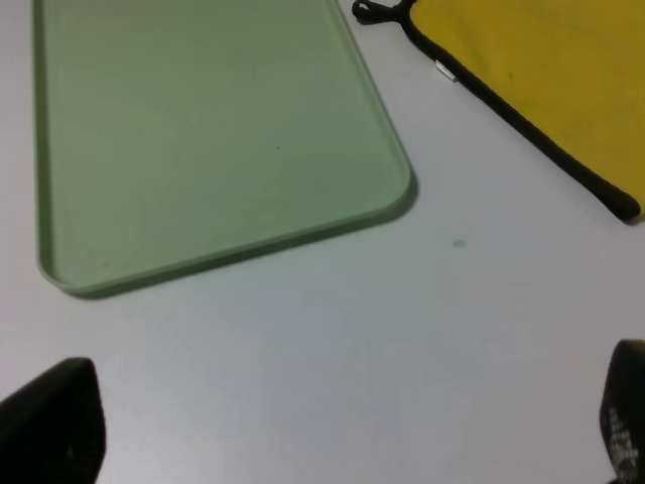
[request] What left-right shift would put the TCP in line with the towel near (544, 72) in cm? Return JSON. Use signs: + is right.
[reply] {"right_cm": 17.0}
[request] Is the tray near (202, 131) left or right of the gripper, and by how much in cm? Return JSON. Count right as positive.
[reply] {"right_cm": -10.0}
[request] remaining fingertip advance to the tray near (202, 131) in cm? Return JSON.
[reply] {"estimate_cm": 37.8}
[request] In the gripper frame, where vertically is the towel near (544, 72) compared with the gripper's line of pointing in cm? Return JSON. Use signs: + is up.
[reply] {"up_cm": 1.1}
